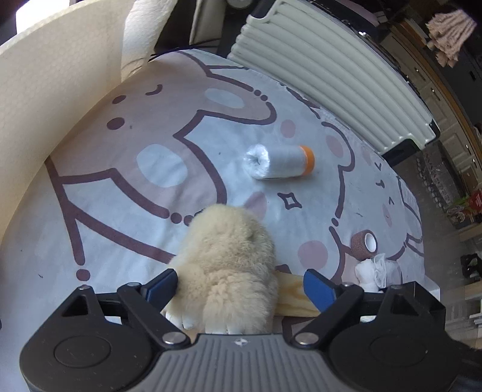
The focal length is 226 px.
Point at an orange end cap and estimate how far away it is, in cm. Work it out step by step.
Location: (308, 159)
Endpoints: (307, 146), (308, 174)
Span in the image = √((308 − 307)² + (174 − 146)²) = 28 px
Real span ≈ 3.7 cm
Depth = focal length × real span ÷ span in the image = 226 × 3.7 ÷ 28 = 29.9 cm
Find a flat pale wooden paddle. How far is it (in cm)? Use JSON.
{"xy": [297, 297], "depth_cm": 21.6}
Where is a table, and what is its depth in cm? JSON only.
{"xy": [126, 169], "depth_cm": 22.1}
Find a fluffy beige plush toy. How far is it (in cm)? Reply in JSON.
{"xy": [229, 265], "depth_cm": 15.1}
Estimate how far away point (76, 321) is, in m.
0.057
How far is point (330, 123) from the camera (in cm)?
39.4
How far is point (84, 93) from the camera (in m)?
0.208
